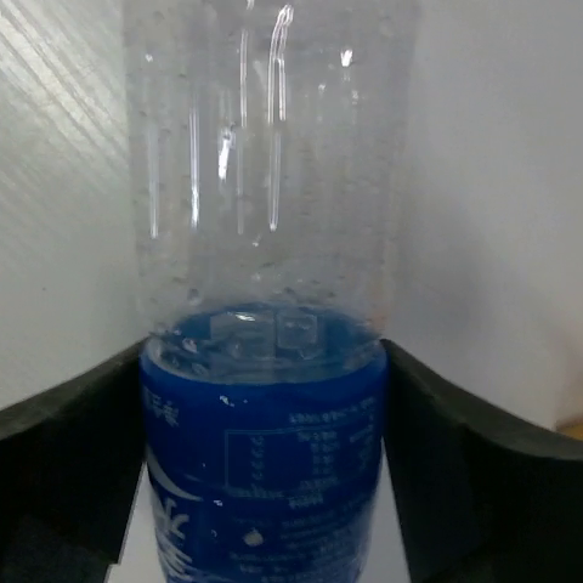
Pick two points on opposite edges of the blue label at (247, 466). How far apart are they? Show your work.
Real size ≈ 5.2 cm
Endpoints: (149, 469), (379, 464)
Size in pixels = √((379 - 149)² + (469 - 464)²) = 230 px
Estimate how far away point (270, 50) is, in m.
0.13
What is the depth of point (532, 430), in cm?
7.9
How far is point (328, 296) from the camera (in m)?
0.15
